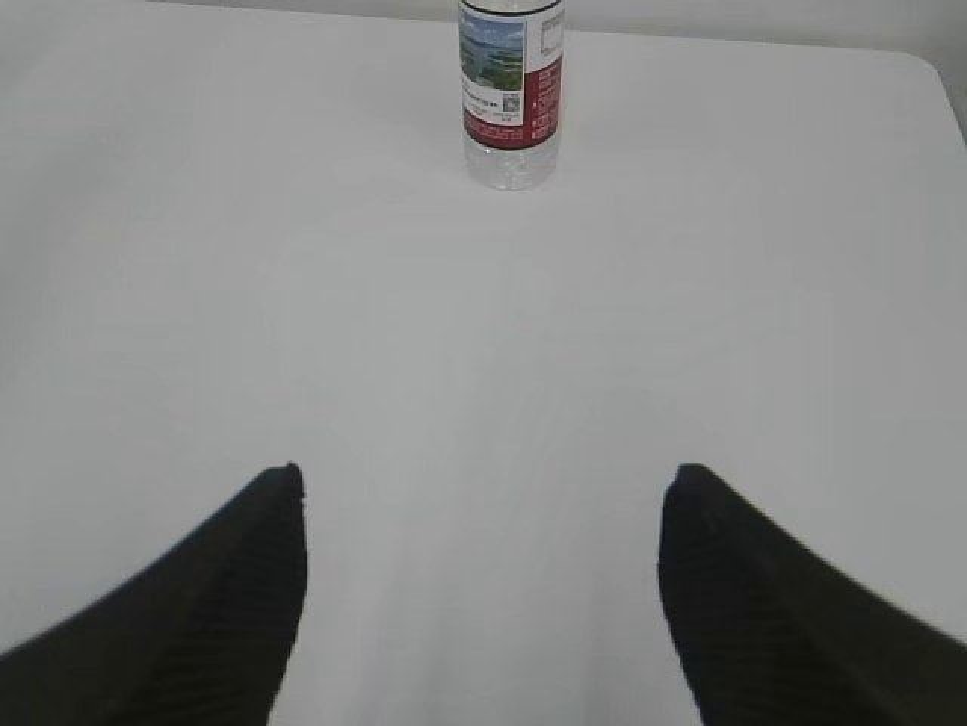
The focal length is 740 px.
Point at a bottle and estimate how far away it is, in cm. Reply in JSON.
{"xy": [511, 38], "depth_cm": 41.2}
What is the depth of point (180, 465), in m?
0.375
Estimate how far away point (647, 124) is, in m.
0.544
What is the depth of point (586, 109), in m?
0.557
